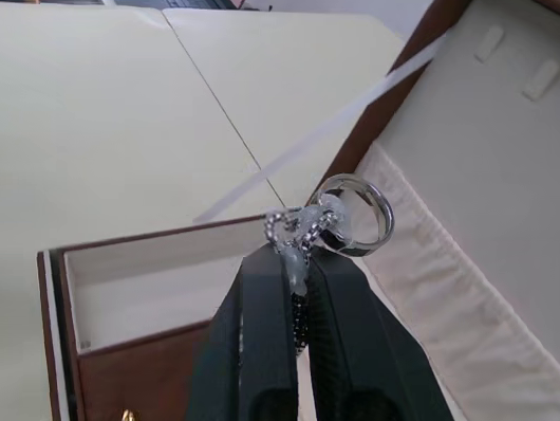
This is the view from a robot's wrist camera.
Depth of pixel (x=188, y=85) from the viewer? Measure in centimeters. approximately 51.6 centimeters
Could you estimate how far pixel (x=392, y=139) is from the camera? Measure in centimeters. approximately 26.4 centimeters
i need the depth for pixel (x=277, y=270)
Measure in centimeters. approximately 8.0 centimeters
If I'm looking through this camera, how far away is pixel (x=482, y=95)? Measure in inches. approximately 8.5 inches
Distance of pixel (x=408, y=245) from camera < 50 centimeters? yes
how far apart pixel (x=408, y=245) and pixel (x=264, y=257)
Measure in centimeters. approximately 18.5 centimeters
